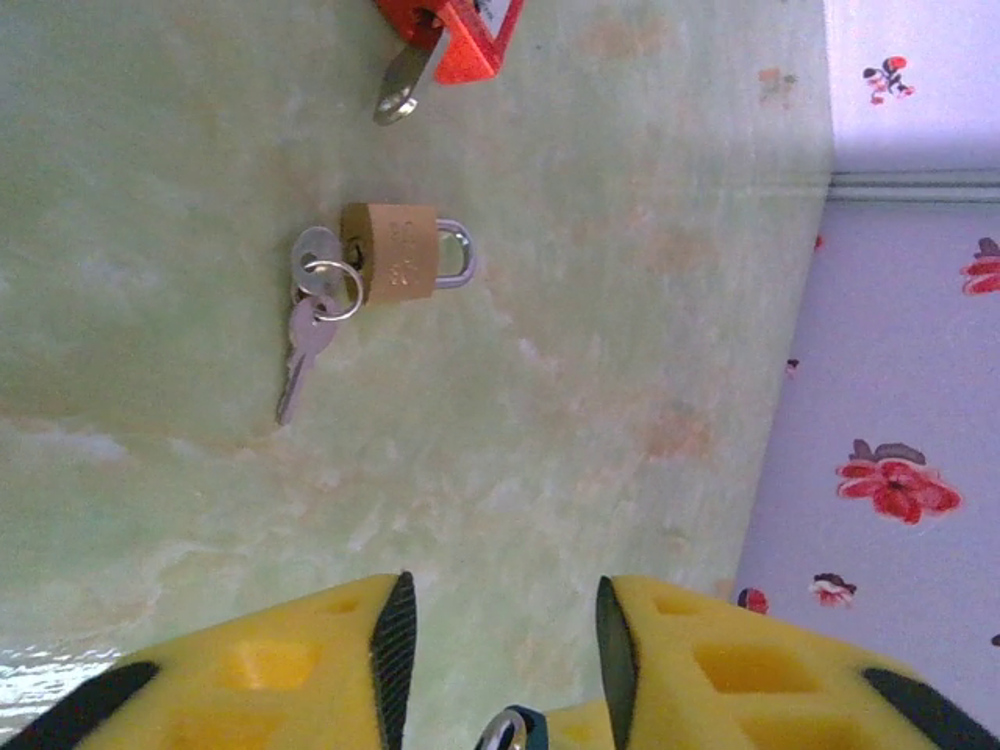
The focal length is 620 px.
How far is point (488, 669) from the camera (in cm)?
25.2
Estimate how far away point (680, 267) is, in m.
0.361
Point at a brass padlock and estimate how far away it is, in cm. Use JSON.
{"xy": [391, 241], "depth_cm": 15.1}
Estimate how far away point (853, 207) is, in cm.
78.6
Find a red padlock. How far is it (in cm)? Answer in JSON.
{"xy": [457, 39], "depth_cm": 14.9}
